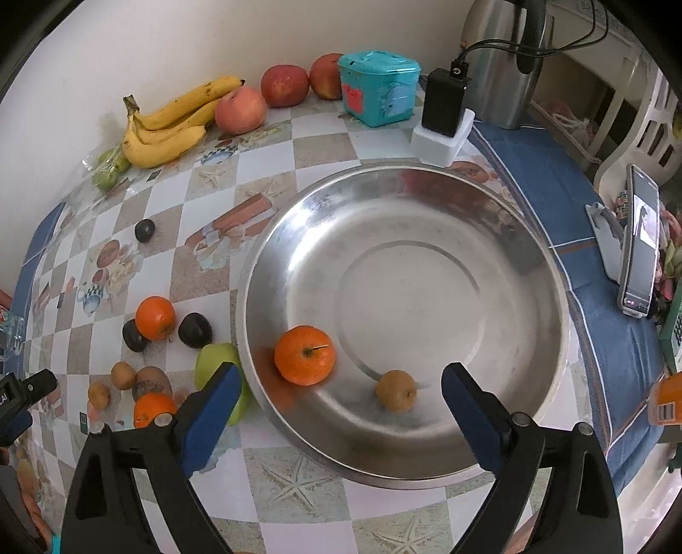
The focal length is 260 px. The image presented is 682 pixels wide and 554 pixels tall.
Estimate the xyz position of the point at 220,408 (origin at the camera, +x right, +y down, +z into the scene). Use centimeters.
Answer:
(-4.5, 4.3, 8.4)

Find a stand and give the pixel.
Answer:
(603, 238)

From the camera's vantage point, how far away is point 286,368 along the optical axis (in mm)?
147

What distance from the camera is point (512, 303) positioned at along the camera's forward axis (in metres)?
0.173

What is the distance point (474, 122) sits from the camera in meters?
0.275

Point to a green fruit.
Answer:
(212,362)

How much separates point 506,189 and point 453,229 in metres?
0.101

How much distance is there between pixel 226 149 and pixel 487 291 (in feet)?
1.088

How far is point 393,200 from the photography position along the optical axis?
0.210 metres

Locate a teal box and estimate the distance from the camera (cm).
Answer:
(379, 87), 21.6 cm

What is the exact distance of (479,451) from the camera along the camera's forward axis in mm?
68

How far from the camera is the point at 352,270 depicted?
0.197 metres

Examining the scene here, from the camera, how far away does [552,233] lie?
0.198m

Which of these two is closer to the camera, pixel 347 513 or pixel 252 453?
pixel 347 513

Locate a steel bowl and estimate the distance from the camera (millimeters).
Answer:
(532, 272), 164 millimeters

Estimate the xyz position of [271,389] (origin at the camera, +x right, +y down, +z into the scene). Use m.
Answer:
(-0.039, 0.056, 0.140)

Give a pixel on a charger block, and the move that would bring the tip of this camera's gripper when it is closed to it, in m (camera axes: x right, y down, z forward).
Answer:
[443, 124], offset (0.102, -0.204, 0.076)

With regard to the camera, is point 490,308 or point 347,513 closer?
point 347,513

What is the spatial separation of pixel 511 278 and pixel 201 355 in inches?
9.22

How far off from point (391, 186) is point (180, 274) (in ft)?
0.666

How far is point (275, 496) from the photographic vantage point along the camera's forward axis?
13.5 centimetres

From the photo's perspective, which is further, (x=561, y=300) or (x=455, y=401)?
(x=561, y=300)

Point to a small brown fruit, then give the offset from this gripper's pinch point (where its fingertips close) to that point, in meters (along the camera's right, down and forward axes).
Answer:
(396, 390), offset (0.031, 0.020, 0.012)
